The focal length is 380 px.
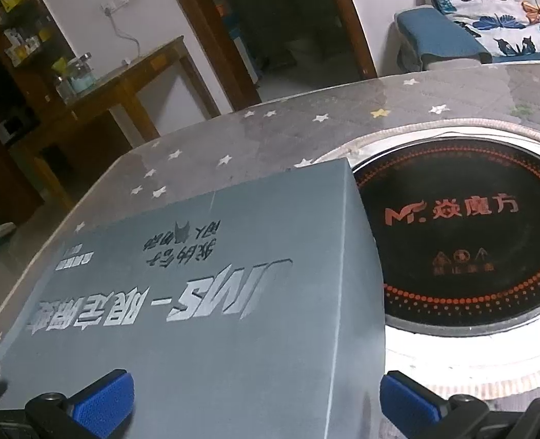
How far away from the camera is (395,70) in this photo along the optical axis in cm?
189.4

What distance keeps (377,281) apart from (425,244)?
0.06m

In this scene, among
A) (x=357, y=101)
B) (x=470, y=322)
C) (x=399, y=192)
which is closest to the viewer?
(x=470, y=322)

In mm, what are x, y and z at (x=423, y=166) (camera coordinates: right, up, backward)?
(141, 53, -332)

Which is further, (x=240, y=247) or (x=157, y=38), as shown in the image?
(x=157, y=38)

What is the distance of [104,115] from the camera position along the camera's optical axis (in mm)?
2342

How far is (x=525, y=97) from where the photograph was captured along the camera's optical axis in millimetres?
369

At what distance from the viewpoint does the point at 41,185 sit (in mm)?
3571

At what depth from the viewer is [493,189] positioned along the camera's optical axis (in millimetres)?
276

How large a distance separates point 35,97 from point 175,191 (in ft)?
8.91

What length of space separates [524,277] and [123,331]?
0.25 metres

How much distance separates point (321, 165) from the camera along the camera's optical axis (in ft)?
0.77

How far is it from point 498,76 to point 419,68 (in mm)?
843

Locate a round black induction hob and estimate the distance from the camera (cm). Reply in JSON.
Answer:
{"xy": [477, 238], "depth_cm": 24.4}

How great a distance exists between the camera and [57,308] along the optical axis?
0.24 metres

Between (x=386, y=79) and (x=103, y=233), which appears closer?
(x=103, y=233)

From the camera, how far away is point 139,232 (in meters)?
0.27

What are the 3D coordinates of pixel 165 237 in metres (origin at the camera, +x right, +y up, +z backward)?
(-0.070, -0.011, -0.250)
